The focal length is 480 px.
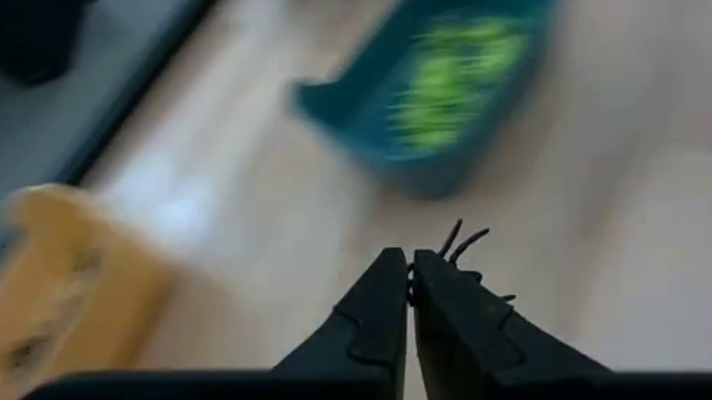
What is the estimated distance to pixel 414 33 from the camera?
0.307 meters

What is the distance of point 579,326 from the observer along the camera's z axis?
0.690 ft

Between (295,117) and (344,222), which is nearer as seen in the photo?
(344,222)

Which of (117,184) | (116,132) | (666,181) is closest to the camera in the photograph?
(666,181)

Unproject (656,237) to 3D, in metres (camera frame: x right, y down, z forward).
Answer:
(0.137, 0.017, 0.215)

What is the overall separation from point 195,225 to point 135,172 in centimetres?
8.3

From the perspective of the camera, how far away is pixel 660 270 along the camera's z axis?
209 millimetres

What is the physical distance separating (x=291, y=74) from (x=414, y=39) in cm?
9.6

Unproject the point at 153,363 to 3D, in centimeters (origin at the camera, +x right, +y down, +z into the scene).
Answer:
(-11.6, 9.4, 27.8)

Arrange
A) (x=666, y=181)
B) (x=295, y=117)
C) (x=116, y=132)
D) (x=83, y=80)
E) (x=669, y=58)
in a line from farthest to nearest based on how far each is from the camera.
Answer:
(x=83, y=80) > (x=116, y=132) > (x=295, y=117) > (x=669, y=58) > (x=666, y=181)

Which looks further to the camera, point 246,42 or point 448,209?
point 246,42

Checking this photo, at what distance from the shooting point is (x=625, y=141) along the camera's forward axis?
0.241m

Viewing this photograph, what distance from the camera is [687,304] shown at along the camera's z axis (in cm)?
19.9

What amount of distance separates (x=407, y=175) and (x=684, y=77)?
0.159 metres

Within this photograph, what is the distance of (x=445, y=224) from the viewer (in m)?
0.254

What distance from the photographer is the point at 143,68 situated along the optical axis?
15.59 inches

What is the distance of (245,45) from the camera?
0.387 metres

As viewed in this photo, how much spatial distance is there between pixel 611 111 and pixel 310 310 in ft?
0.632

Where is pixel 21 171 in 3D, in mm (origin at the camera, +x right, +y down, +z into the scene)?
(-1290, -112, 1859)

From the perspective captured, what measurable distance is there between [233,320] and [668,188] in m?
0.234

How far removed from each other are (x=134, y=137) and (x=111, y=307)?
6.56 inches

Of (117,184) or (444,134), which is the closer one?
(444,134)

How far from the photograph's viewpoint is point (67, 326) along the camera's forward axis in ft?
0.785
